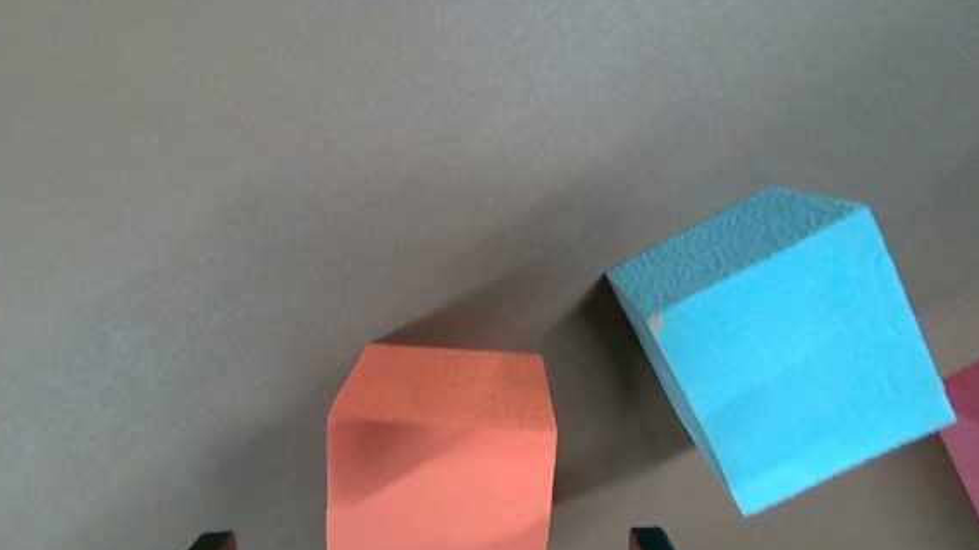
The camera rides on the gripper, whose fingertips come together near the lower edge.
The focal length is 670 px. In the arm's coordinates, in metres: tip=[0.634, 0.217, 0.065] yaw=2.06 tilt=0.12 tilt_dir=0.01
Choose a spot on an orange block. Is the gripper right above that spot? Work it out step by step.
Orange block: at (443, 507)
Spot straight below the gripper: (438, 518)
Gap right in the image ≈ 0.001 m
Gap up in the image ≈ 0.003 m
Image right, in the arm's axes = (cos(yaw), sin(yaw)) = (cos(2.06), sin(2.06)) = (-0.470, 0.883)
Image up, in the arm's axes = (-sin(yaw), cos(yaw)) = (-0.883, -0.470)
Move = gap right × image right + gap up × image up = 0.001 × (-0.470, 0.883) + 0.003 × (-0.883, -0.470) = (-0.003, -0.001) m
New position = tip + move = (0.634, 0.217) + (-0.003, -0.001) = (0.631, 0.216) m
Length of the move = √((-0.003)² + (-0.001)²) = 0.003 m
Lined up (within 0.02 m)? 0.003 < 0.02, so yes
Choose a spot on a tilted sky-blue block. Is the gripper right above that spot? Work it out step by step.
Tilted sky-blue block: at (785, 346)
Spot straight below the gripper: (438, 518)
Gap right in the image ≈ 0.086 m
Gap up in the image ≈ 0.046 m
Image right, in the arm's axes = (cos(yaw), sin(yaw)) = (cos(2.06), sin(2.06)) = (-0.470, 0.883)
Image up, in the arm's axes = (-sin(yaw), cos(yaw)) = (-0.883, -0.470)
Move = gap right × image right + gap up × image up = 0.086 × (-0.470, 0.883) + 0.046 × (-0.883, -0.470) = (-0.081, 0.054) m
New position = tip + move = (0.634, 0.217) + (-0.081, 0.054) = (0.553, 0.271) m
Length of the move = √((-0.081)² + 0.054²) = 0.097 m
Lined up (within 0.02 m)? 0.097 ≥ 0.02, so no
